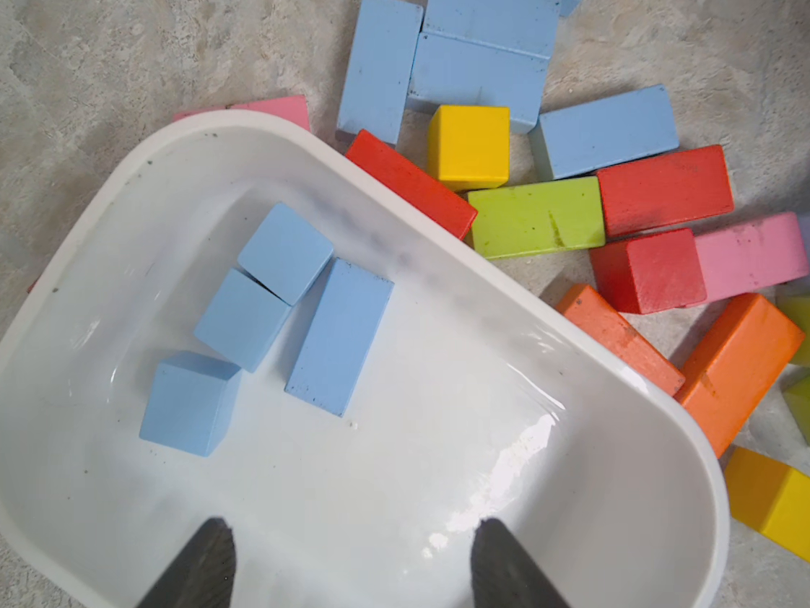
Question: Side offset from my fingertips to the smooth white tub @ (40, 482), in centimeters? A rough figure will do.
Answer: 11 centimeters to the left, more or less.

Question: Project the fingertip-to-smooth white tub @ (40, 482) vector onto the approach axis: how long is it, in centimeters? A rough figure will do.
Answer: The smooth white tub @ (40, 482): 6 centimeters.

